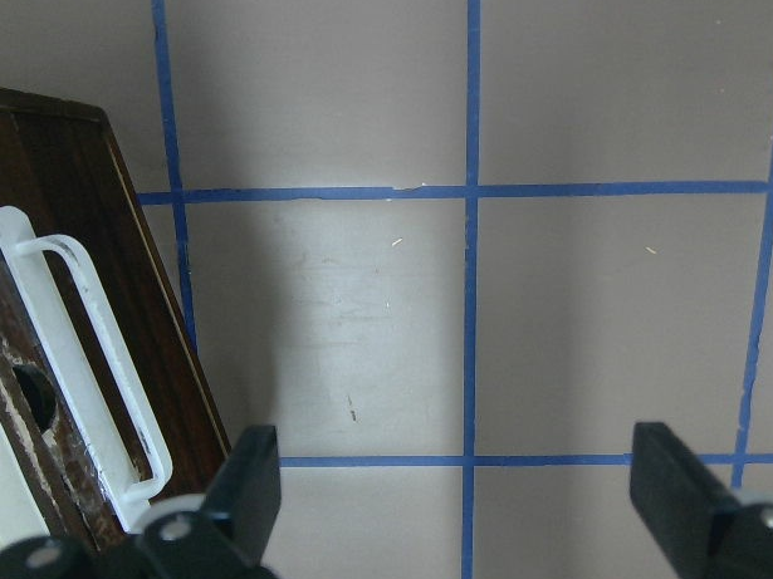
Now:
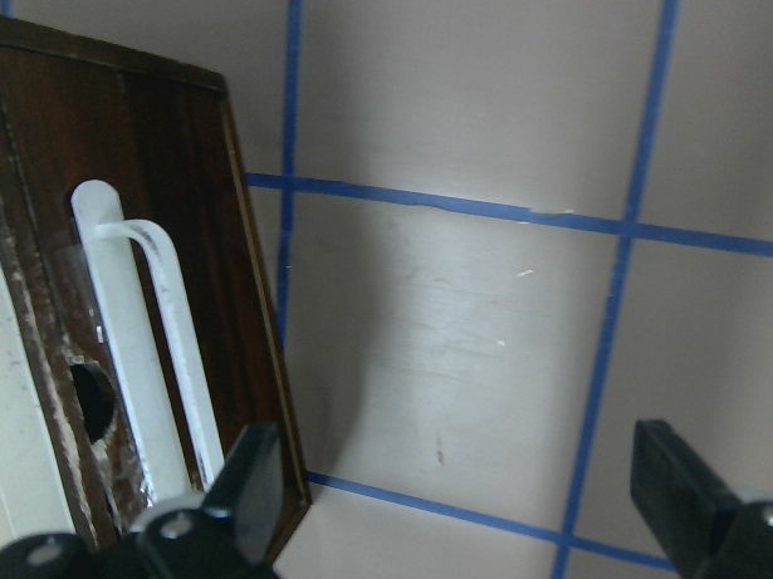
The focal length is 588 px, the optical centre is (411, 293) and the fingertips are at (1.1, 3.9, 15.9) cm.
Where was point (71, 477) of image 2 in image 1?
[28, 461]
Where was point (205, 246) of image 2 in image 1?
[111, 260]
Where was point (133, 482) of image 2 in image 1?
[83, 464]
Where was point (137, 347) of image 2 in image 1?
[67, 347]
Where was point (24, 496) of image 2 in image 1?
out of view
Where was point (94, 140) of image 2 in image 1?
[1, 172]
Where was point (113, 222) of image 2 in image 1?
[30, 240]
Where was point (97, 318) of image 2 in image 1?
[28, 324]
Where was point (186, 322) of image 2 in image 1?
[109, 316]
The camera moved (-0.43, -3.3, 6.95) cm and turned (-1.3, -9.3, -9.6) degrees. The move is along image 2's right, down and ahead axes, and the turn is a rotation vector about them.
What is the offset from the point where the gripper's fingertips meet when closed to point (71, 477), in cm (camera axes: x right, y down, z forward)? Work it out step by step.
Same point in image 1: (28, 461)
Lens distortion: small
With the camera's turn undone = (28, 461) rotated by (1.3, 9.3, 9.6) degrees = (134, 380)
Parallax in y = 380 - 477 = -97 px
Pixels from centre = 380 - 293 = 87 px
Depth = (focal length × move down - pixels from centre × move ahead) / parallax = (588 × (-3.3) - 87 × 6.95) / (-97) = (-1940.4 - 604.65) / (-97) = -2545.05 / (-97) = 26.2 cm
Right of the camera = (x - centre x) × depth / focal length = (71 - 411) × 26.2 / 588 = -15.1 cm
Down from the camera = (y - centre y) × depth / focal length = (477 - 293) × 26.2 / 588 = 8.2 cm
From the fingertips = (right, down, depth) - fingertips = (-15.1, 8.2, 26.2) - (1.1, 3.9, 15.9) = (-16.2, 4.3, 10.3) cm
If I closed now, would that point be between the fingertips? no
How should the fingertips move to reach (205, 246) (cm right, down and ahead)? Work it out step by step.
Same point in image 1: (111, 260)
Lens distortion: small
With the camera's turn undone = (111, 260) rotated by (1.3, 9.3, 9.6) degrees = (232, 210)
Parallax in y = 210 - 246 = -36 px
Pixels from centre = 210 - 293 = -83 px
Depth = (focal length × move down - pixels from centre × move ahead) / parallax = (588 × (-3.3) - (-83) × 6.95) / (-36) = (-1940.4 - (-576.85)) / (-36) = -1363.55 / (-36) = 37.9 cm
Right of the camera = (x - centre x) × depth / focal length = (205 - 411) × 37.9 / 588 = -13.3 cm
Down from the camera = (y - centre y) × depth / focal length = (246 - 293) × 37.9 / 588 = -3.0 cm
From the fingertips = (right, down, depth) - fingertips = (-13.3, -3.0, 37.9) - (1.1, 3.9, 15.9) = (-14.4, -6.9, 22.0) cm
If I closed now, would that point be between the fingertips? no
